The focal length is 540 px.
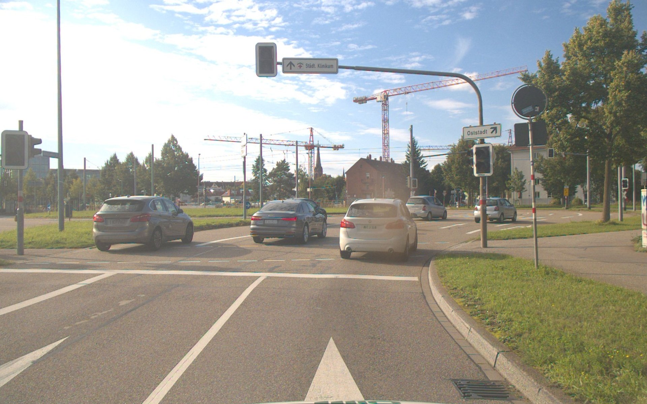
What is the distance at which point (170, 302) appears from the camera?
320 inches

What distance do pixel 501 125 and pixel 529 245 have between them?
146 inches

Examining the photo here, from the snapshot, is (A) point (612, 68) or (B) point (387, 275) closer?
(B) point (387, 275)

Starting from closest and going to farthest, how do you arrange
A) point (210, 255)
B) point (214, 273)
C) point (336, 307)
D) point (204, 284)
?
point (336, 307) → point (204, 284) → point (214, 273) → point (210, 255)

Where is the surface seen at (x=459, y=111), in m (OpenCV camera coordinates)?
(4.22, -2.69, 17.55)

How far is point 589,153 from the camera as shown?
85.2 feet

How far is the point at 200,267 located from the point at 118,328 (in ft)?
18.9

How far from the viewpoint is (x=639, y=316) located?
20.5ft

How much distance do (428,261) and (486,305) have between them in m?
6.60

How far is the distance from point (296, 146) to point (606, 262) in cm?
6190

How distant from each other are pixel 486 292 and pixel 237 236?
49.2 ft

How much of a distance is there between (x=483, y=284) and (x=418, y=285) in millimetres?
1330

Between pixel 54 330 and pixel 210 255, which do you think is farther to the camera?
pixel 210 255

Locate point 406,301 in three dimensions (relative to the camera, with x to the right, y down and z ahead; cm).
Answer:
(119, 151, 836)

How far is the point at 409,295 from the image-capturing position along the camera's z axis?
893 centimetres

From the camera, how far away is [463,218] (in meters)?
36.2

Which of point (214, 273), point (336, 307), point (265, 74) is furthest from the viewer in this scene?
point (265, 74)

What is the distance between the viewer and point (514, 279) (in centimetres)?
913

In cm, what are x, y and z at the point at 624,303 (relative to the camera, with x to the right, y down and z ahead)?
(379, 128, 697)

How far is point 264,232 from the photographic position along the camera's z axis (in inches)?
699

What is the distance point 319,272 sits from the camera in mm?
11614

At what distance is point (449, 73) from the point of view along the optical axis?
57.3ft

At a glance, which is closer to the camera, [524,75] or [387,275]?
[387,275]
